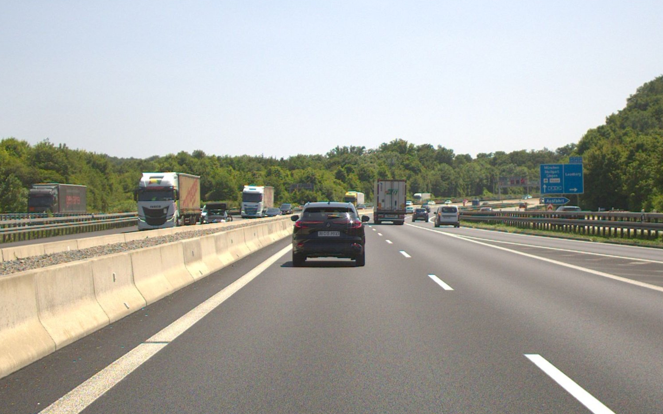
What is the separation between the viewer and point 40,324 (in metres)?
14.9

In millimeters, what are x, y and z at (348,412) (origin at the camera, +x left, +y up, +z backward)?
(-127, -1489, -11015)

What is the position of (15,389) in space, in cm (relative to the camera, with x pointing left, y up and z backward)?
(254, -146, -1221)

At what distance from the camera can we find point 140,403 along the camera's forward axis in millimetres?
11479

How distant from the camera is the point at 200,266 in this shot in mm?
29298

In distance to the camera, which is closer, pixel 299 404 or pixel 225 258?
pixel 299 404

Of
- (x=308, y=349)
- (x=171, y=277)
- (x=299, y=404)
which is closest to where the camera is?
(x=299, y=404)

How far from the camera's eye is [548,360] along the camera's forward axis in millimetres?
14554

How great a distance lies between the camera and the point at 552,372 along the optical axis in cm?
1356

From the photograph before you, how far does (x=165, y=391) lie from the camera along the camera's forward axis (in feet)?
39.2

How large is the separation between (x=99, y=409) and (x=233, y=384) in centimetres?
174

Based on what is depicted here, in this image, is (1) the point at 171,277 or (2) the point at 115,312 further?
(1) the point at 171,277

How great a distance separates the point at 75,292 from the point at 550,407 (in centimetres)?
734

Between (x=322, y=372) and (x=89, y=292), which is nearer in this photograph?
(x=322, y=372)

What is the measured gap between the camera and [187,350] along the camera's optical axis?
51.1 feet

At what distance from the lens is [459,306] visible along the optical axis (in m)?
22.1

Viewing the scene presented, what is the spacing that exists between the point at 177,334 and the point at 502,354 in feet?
13.5

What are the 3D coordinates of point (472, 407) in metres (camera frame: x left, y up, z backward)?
(-1.05, -1.48, -11.26)

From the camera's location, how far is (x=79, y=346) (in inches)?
620

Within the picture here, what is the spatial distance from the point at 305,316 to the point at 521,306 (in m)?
3.81

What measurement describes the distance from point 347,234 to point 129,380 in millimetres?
22965

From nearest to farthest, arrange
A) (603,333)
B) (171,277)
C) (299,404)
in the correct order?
(299,404) → (603,333) → (171,277)

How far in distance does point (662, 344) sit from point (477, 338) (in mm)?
2054
